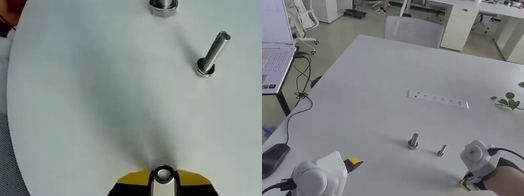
Range to the small washer at x=163, y=175? Use a full sentence. Answer: The distance between the camera and the small washer at x=163, y=175 comes out to 115 mm.
Tell me if the thinner small bolt at x=214, y=54 is beyond 50 mm from the camera. Write 1 for yes and 0 for no. Answer: 1
Can you tell how far point x=193, y=100 is from the camera? Use a full sentence. Answer: In this image, the depth of point x=193, y=100 is roughly 129 mm.
Looking at this photo, what's the depth of point x=70, y=82? Use a full sentence. Answer: Point x=70, y=82 has a depth from the camera of 162 mm.
How big is the depth gap between point x=108, y=21 and point x=184, y=152? Use a full sentence. Answer: The distance from the camera to point x=108, y=21 minus the distance to point x=184, y=152 comes out to 61 mm.
Quick one: depth of point x=162, y=185? Use a full sentence. Answer: From the look of it, point x=162, y=185 is 113 mm from the camera.
From the camera's point of view, how much farther is point x=110, y=184 than point x=129, y=183? Use a full sentence. Answer: In this image, point x=110, y=184 is behind point x=129, y=183 by roughly 42 mm.
How far is the small washer at x=163, y=175 to point x=162, y=185? Use a full sentence. Answer: In the real scene, the small washer at x=163, y=175 and point x=162, y=185 are separated by 11 mm, point to point.
